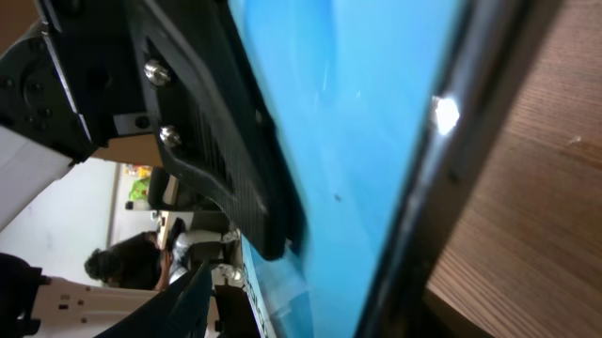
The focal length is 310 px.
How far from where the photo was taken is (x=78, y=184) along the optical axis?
7.691 feet

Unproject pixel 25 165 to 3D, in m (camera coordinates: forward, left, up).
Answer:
(0.163, 0.147, 0.001)

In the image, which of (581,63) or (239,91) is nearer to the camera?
(239,91)

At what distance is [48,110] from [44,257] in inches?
118.01

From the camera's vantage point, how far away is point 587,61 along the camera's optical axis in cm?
23.0

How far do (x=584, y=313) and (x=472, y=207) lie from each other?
4.14 inches

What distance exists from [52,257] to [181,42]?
10.182 feet

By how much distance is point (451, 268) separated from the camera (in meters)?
0.30

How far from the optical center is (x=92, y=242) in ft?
8.06

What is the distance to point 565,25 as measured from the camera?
24.3 cm

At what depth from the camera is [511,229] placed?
0.26 metres

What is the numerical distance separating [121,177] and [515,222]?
270.0cm

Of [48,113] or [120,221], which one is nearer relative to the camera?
[48,113]

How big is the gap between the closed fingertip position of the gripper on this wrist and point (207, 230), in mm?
2433

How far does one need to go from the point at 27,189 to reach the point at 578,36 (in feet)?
1.29

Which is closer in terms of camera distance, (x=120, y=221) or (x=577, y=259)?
(x=577, y=259)

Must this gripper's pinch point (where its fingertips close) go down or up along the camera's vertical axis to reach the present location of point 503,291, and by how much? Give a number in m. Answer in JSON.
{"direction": "down", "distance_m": 0.072}

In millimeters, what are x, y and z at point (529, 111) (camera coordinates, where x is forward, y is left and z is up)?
(258, -197, 48)

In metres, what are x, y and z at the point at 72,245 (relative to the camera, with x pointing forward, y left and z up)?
(2.420, 1.805, -0.623)

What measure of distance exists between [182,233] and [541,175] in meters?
2.39

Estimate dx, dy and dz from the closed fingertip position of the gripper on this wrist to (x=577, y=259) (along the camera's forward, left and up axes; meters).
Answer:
(0.128, -0.206, -0.033)

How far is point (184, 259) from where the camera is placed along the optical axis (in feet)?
7.40

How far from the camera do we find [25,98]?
0.15 meters

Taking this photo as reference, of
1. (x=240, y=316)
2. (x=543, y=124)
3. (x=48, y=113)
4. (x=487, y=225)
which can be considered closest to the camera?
(x=48, y=113)

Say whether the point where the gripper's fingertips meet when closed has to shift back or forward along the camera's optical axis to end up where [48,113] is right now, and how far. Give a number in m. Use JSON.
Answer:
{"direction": "forward", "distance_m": 0.059}

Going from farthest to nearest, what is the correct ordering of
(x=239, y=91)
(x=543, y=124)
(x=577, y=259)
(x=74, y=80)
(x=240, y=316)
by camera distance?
(x=240, y=316) > (x=543, y=124) > (x=577, y=259) > (x=74, y=80) > (x=239, y=91)

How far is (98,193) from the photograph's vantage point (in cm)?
240.1
